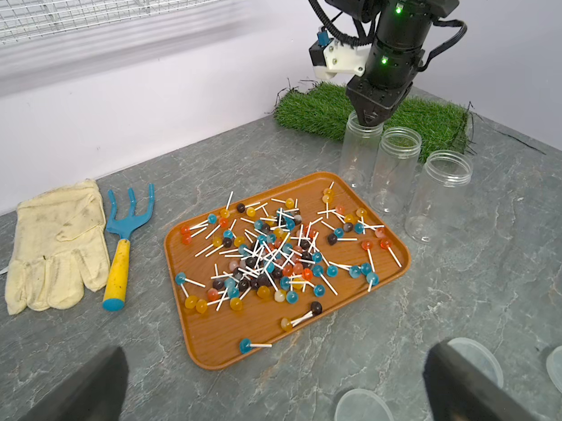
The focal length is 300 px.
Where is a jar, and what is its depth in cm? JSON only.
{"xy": [446, 175], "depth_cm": 36.4}
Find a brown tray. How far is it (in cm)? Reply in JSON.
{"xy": [215, 331], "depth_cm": 35.8}
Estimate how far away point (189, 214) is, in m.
0.503
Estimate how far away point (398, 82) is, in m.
0.364
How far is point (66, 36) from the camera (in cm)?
49.1
